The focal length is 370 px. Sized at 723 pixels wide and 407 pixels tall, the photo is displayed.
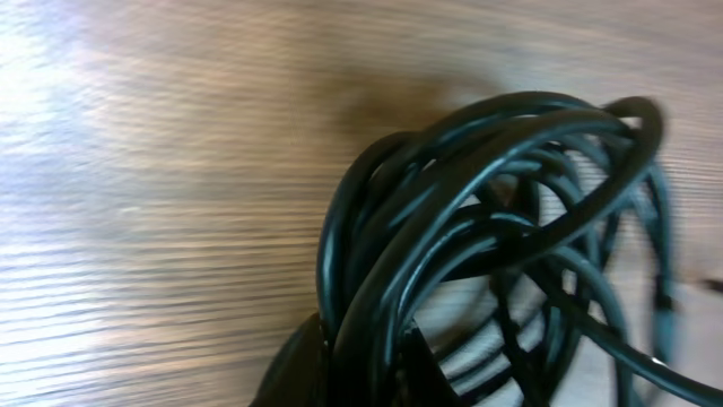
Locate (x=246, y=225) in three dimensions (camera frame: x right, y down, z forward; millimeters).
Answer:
(-33, 6, 105)

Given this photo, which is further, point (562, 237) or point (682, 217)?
point (682, 217)

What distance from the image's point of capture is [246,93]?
9.6 cm

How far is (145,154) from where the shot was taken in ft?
0.300

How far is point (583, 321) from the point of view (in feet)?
0.334

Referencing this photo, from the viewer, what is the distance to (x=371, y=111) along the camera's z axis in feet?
0.354

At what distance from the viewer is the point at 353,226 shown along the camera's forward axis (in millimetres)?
83

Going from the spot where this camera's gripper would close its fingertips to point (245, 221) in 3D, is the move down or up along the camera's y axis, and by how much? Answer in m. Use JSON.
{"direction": "up", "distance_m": 0.029}

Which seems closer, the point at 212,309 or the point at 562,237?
the point at 562,237

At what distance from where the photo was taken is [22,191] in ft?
0.279

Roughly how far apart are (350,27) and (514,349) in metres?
0.113

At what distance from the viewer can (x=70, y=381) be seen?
10.0 centimetres

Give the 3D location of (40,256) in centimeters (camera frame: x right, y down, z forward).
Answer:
(-8.0, 1.3, 9.0)

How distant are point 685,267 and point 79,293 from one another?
0.256 metres

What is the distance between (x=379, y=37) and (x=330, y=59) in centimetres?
1.5

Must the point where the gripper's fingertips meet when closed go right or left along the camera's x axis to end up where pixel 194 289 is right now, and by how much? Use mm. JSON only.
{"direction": "left", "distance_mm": 47}

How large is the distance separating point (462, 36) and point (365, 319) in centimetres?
8.9

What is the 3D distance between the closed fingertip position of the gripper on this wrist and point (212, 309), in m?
0.046

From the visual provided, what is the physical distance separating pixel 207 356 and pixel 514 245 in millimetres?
95

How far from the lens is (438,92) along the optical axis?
0.113m

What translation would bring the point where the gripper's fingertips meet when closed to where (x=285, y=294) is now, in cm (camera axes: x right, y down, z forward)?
(-2.3, -0.6, 2.0)

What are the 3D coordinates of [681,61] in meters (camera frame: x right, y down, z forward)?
(0.128, -0.057, 0.145)

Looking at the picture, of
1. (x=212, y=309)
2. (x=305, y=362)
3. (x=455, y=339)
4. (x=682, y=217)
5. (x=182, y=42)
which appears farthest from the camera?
(x=682, y=217)

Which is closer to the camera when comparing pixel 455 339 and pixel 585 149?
pixel 585 149

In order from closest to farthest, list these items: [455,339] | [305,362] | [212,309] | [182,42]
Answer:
[305,362], [182,42], [212,309], [455,339]

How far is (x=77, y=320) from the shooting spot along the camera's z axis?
97 mm

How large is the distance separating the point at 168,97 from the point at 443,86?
0.254 feet
